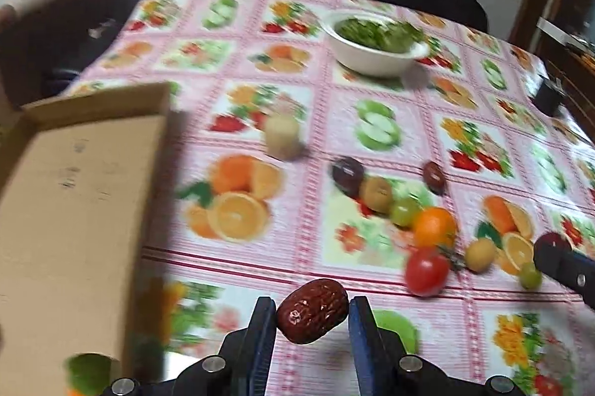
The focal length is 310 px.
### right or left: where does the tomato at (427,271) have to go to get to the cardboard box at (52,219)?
left

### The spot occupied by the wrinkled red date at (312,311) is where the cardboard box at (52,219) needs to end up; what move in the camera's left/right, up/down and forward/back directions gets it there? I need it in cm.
right 21.4 cm / down 3.9 cm / back 7.2 cm

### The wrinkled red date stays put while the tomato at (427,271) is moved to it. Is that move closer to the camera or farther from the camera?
closer

